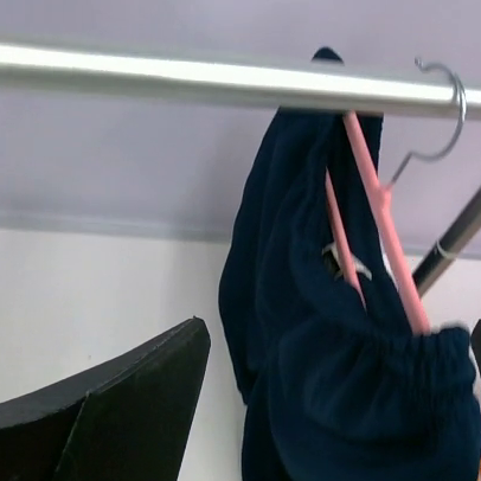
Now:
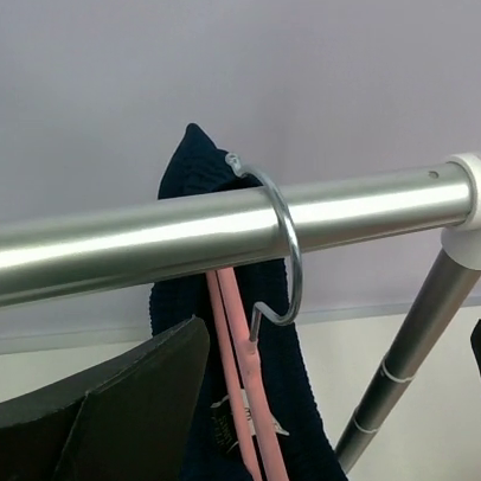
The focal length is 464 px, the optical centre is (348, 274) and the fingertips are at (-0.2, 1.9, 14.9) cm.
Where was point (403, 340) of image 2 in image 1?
[458, 223]
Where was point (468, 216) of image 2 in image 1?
out of view
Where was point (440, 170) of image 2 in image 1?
out of view
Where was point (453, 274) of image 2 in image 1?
out of view
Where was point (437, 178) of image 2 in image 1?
out of view
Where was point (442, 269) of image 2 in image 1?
out of view
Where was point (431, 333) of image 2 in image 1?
[480, 218]
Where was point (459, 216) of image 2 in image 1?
out of view
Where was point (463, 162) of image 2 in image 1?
out of view
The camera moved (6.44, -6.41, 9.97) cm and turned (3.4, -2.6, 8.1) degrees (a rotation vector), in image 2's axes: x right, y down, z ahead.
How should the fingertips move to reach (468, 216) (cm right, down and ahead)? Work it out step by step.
Same point in image 1: out of view, so can't triangulate
Depth by eye ≈ 14.3 cm
Right of the camera = (x - centre x) · depth / focal length = (468 - 348) · 14.3 / 464 = 3.7 cm
Down from the camera = (y - centre y) · depth / focal length = (216 - 274) · 14.3 / 464 = -1.8 cm
From the fingertips = (right, down, depth) - fingertips = (3.7, -1.8, 14.3) - (-0.2, 1.9, 14.9) = (3.9, -3.7, -0.6) cm
Between the fingers? no
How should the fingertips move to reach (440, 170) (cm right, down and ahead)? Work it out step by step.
Same point in image 1: out of view, so can't triangulate
Depth by eye ≈ 13.7 cm
Right of the camera = (x - centre x) · depth / focal length = (440 - 348) · 13.7 / 464 = 2.7 cm
Down from the camera = (y - centre y) · depth / focal length = (170 - 274) · 13.7 / 464 = -3.1 cm
From the fingertips = (right, down, depth) - fingertips = (2.7, -3.1, 13.7) - (-0.2, 1.9, 14.9) = (2.9, -5.0, -1.2) cm
Between the fingers? no
